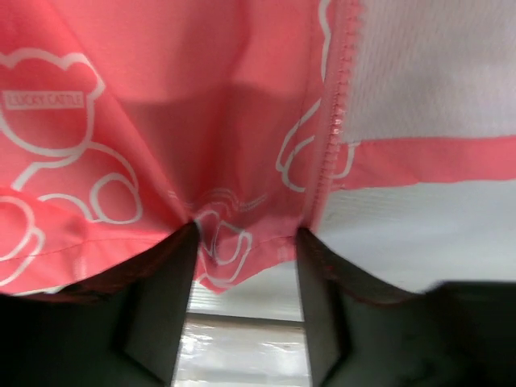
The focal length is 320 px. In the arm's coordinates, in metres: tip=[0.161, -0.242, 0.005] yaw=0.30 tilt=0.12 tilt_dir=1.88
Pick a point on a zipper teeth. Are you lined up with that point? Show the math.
Zipper teeth: pixel (330, 137)
Where the gripper would land: (245, 231)
Error right in the picture ≈ 0.030 m
Error up in the picture ≈ 0.056 m
Picture right, in the arm's axes = (cos(yaw), sin(yaw)) = (cos(0.30), sin(0.30)) = (0.955, 0.296)
Picture up, in the arm's axes = (-sin(yaw), cos(yaw)) = (-0.296, 0.955)
Move = error right × picture right + error up × picture up = 0.030 × (0.955, 0.296) + 0.056 × (-0.296, 0.955) = (0.012, 0.062) m
New position = tip + move = (0.161, -0.242) + (0.012, 0.062) = (0.173, -0.180) m
Distance to move = √(0.012² + 0.062²) = 0.063 m
Lined up (within 0.02 m)? 0.063 ≥ 0.02, so no
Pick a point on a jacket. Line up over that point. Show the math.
Jacket: pixel (201, 121)
Where the gripper would land: (245, 231)
Error right in the picture ≈ -0.013 m
Error up in the picture ≈ 0.060 m
Picture right, in the arm's axes = (cos(yaw), sin(yaw)) = (cos(0.30), sin(0.30)) = (0.955, 0.296)
Picture up, in the arm's axes = (-sin(yaw), cos(yaw)) = (-0.296, 0.955)
Move = error right × picture right + error up × picture up = -0.013 × (0.955, 0.296) + 0.060 × (-0.296, 0.955) = (-0.030, 0.053) m
New position = tip + move = (0.161, -0.242) + (-0.030, 0.053) = (0.131, -0.189) m
Distance to move = √((-0.030)² + 0.053²) = 0.061 m
Already lined up (within 0.02 m)? 0.061 ≥ 0.02, so no
